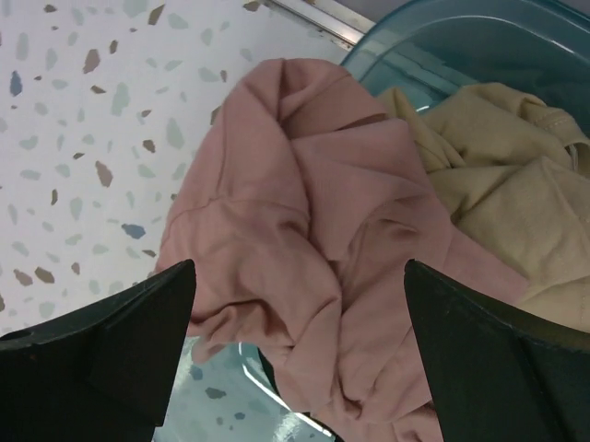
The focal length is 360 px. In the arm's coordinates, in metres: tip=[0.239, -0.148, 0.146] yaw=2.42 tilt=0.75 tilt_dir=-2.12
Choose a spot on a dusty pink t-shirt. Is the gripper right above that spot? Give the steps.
Dusty pink t-shirt: at (295, 212)
Spot straight below the gripper: (307, 257)
Error right in the picture ≈ -0.005 m
Error up in the picture ≈ 0.022 m
Picture right, in the arm's axes = (cos(yaw), sin(yaw)) = (cos(2.42), sin(2.42)) = (-0.751, 0.661)
Picture up, in the arm's axes = (-sin(yaw), cos(yaw)) = (-0.661, -0.751)
Move = error right × picture right + error up × picture up = -0.005 × (-0.751, 0.661) + 0.022 × (-0.661, -0.751) = (-0.011, -0.020) m
New position = tip + move = (0.239, -0.148) + (-0.011, -0.020) = (0.228, -0.168) m
Length of the move = √((-0.011)² + (-0.020)²) = 0.023 m
Lined up (within 0.02 m)? 0.023 ≥ 0.02, so no
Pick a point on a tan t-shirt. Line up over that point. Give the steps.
Tan t-shirt: at (498, 157)
Spot straight below the gripper: (307, 257)
Error right in the picture ≈ 0.105 m
Error up in the picture ≈ 0.050 m
Picture right, in the arm's axes = (cos(yaw), sin(yaw)) = (cos(2.42), sin(2.42)) = (-0.751, 0.661)
Picture up, in the arm's axes = (-sin(yaw), cos(yaw)) = (-0.661, -0.751)
Move = error right × picture right + error up × picture up = 0.105 × (-0.751, 0.661) + 0.050 × (-0.661, -0.751) = (-0.112, 0.032) m
New position = tip + move = (0.239, -0.148) + (-0.112, 0.032) = (0.127, -0.116) m
Length of the move = √((-0.112)² + 0.032²) = 0.116 m
Lined up already (within 0.02 m)? 0.116 ≥ 0.02, so no
